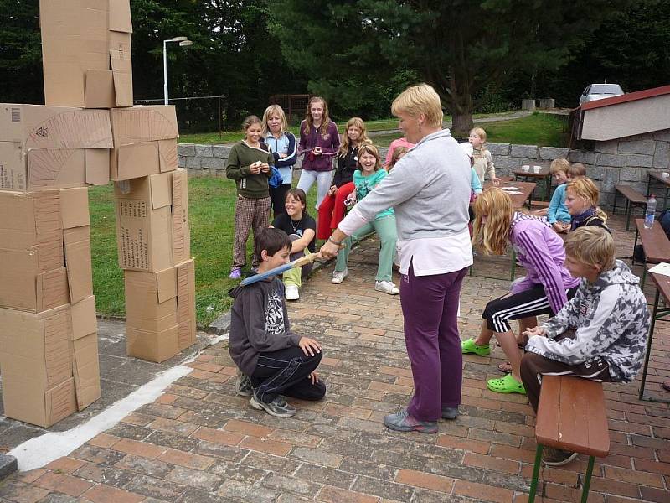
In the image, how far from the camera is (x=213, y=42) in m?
28.4

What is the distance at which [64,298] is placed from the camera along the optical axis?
3.44 m

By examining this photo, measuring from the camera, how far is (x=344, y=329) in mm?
5070

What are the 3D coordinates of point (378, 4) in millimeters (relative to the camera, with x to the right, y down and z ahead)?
(912, -5114, 12453)

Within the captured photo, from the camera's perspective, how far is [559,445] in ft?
8.30

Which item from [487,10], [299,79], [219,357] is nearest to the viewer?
[219,357]

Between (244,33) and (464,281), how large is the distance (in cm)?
2692

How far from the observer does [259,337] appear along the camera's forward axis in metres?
3.53

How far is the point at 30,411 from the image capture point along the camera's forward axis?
3.45 metres

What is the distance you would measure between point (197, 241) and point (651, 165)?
7.94m

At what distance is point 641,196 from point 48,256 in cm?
895

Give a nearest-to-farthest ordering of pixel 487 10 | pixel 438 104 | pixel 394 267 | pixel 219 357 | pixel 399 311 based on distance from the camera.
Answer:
pixel 438 104
pixel 219 357
pixel 399 311
pixel 394 267
pixel 487 10

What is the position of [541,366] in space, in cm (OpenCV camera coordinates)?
(111, 62, 323)

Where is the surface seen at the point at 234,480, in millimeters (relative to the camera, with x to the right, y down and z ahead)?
(-496, 1134, 2975)

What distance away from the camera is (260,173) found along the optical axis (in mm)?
6250

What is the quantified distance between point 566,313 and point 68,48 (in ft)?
10.5

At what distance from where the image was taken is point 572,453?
3.19 meters

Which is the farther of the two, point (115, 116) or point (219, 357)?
point (219, 357)

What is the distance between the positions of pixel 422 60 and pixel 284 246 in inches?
459

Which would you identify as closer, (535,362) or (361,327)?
(535,362)

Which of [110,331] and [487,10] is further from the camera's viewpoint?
[487,10]

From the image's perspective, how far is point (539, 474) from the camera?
3.07 metres

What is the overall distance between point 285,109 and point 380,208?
21699mm
